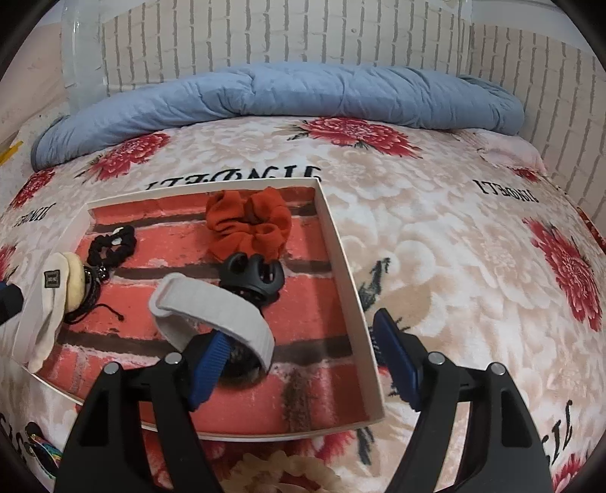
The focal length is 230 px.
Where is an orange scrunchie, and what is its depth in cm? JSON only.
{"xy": [255, 225], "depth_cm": 20.2}
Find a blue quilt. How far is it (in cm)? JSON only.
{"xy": [407, 96], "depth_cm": 52.0}
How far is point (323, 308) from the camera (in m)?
0.177
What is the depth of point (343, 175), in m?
0.319
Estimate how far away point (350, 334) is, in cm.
15.6
